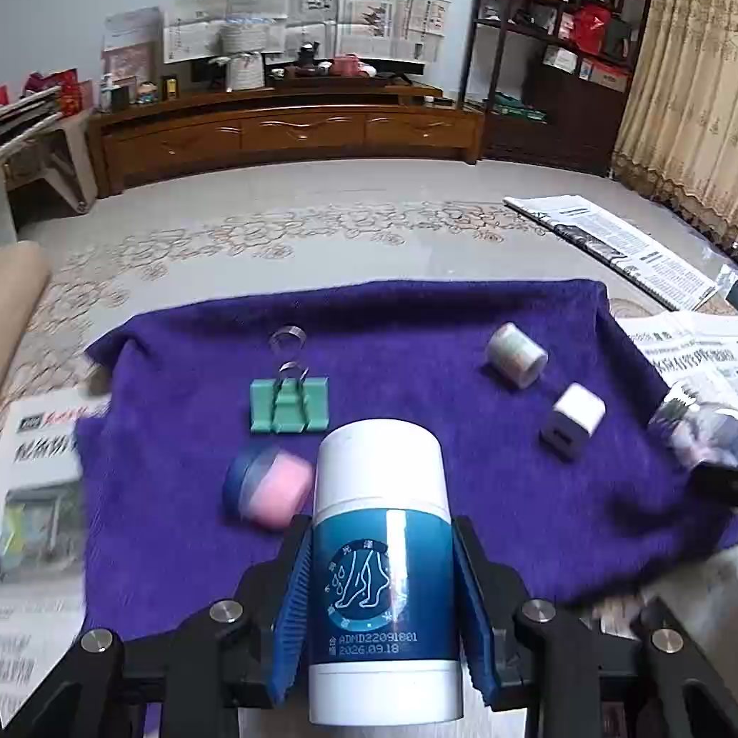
For the white charger plug to be centred across the width of the image, it must move to the left.
The photo shows the green binder clip, relative to the purple towel seen at (500, 481), on the left.
From the camera's view, relative to the green binder clip, the tape roll is on the right.
